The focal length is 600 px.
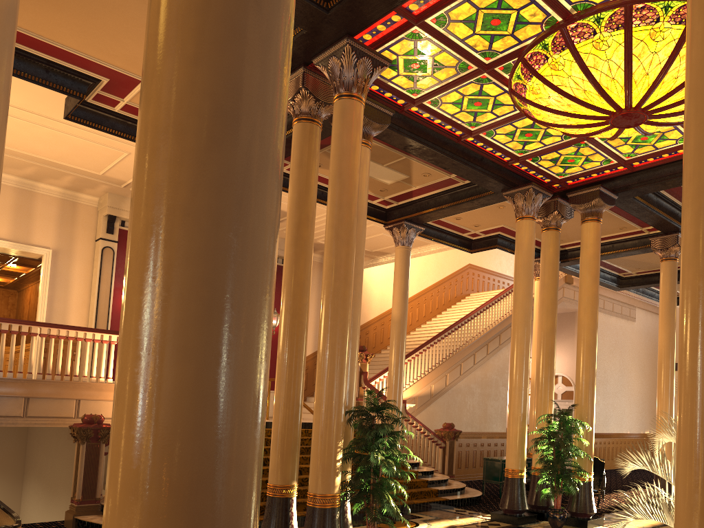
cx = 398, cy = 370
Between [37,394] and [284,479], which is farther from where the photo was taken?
[37,394]

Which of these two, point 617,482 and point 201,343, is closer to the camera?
point 201,343

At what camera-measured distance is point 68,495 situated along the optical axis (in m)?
13.8

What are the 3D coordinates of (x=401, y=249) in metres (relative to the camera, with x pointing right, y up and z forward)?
(0.01, 2.61, 12.93)

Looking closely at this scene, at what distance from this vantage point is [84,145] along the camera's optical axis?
10640 millimetres

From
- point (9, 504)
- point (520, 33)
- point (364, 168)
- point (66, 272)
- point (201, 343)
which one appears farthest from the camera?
point (9, 504)

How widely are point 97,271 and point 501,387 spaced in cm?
1095

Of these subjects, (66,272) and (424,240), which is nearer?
(66,272)

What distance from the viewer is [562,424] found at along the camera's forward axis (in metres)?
9.82

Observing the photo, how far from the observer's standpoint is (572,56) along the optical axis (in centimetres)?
670

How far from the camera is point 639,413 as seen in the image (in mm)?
23854

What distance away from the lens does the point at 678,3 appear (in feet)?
19.8

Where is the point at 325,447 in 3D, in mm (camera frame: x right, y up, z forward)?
(-784, -838, 6469)

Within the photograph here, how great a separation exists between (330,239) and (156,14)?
5.31 metres

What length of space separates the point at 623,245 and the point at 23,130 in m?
12.6

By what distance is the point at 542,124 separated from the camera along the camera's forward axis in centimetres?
823

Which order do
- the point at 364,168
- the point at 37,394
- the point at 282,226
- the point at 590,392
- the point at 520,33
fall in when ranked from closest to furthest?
the point at 520,33, the point at 364,168, the point at 37,394, the point at 590,392, the point at 282,226

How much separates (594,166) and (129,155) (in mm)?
8377

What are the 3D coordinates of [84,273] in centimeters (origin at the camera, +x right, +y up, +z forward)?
(-700, 216, 1325)

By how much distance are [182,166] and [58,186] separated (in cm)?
1382

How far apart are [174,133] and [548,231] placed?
34.8 ft

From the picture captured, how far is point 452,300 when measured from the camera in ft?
71.5

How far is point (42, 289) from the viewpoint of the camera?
12.6 metres
